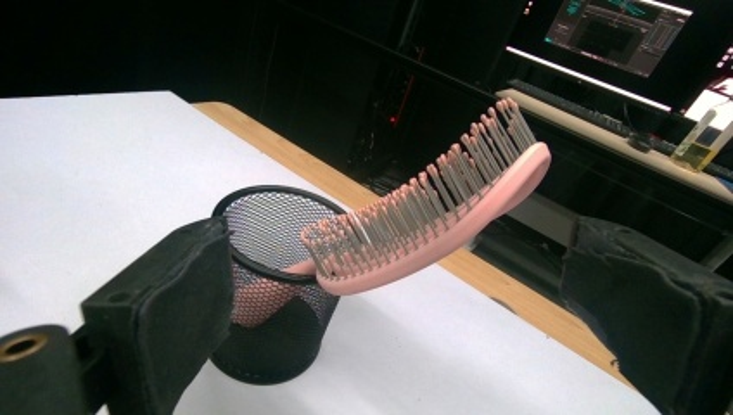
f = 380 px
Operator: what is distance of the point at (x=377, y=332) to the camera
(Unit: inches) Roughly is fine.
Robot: Roughly 12 inches.
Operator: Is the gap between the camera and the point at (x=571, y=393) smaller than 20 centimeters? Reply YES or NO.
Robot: NO.
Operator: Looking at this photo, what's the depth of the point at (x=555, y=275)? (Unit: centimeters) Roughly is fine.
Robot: Roughly 187 centimeters.
